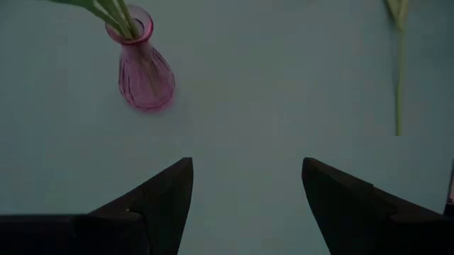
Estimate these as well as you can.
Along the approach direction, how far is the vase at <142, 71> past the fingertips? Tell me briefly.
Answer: 5.2 inches in the pointing direction.
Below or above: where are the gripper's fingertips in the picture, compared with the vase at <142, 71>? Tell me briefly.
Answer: In the picture, the gripper's fingertips are below the vase at <142, 71>.
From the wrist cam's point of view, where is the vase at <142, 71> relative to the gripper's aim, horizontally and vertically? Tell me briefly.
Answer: Move 3.7 inches to the left and 1.3 inches up.
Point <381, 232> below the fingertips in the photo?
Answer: Yes.
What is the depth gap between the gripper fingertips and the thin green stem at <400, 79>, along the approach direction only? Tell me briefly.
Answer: Roughly 12.4 inches ahead of the tips.
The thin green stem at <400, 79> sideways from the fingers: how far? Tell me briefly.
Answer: Looks like 11.6 inches to the right.
